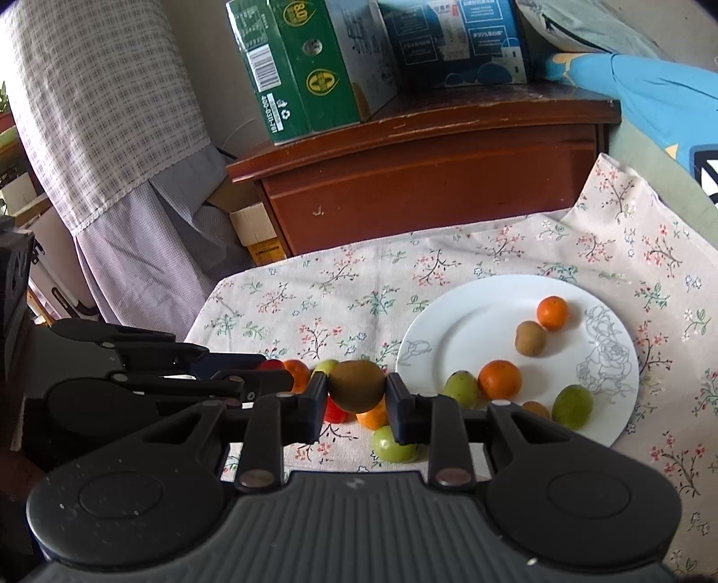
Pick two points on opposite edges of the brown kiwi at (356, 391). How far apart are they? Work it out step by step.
Physical span ≈ 2.3 cm
Opposite edges: (356, 360), (356, 413)
Span in the image = 413 − 360 = 53 px
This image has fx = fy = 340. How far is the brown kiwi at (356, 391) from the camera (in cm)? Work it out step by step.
Depth = focal length × physical span / span in the image = 340 × 2.3 / 53 = 14.8 cm
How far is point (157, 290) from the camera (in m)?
0.57
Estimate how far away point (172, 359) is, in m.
0.18
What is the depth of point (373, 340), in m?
0.32
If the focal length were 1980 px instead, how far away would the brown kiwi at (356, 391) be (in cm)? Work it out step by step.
Depth = focal length × physical span / span in the image = 1980 × 2.3 / 53 = 85.9 cm
